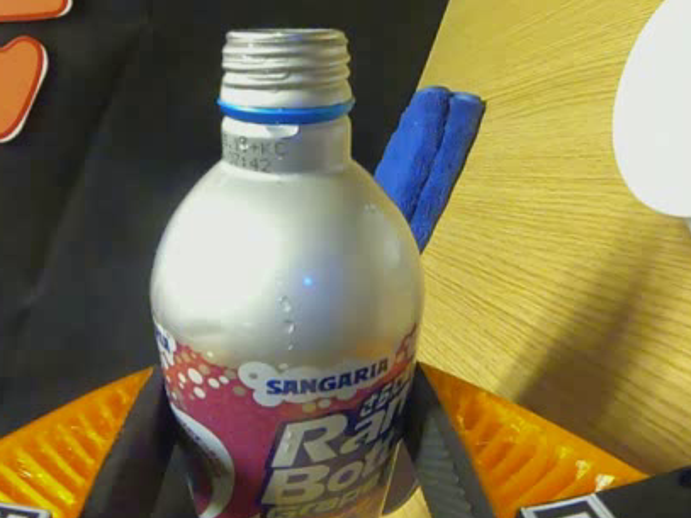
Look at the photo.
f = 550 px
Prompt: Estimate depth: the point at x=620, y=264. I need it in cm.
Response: about 19 centimeters

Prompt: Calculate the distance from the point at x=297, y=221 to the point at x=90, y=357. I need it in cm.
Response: about 51 centimeters

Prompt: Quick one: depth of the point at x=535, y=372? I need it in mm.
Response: about 220 millimeters

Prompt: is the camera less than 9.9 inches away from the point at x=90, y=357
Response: no

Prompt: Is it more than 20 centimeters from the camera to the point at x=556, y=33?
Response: yes

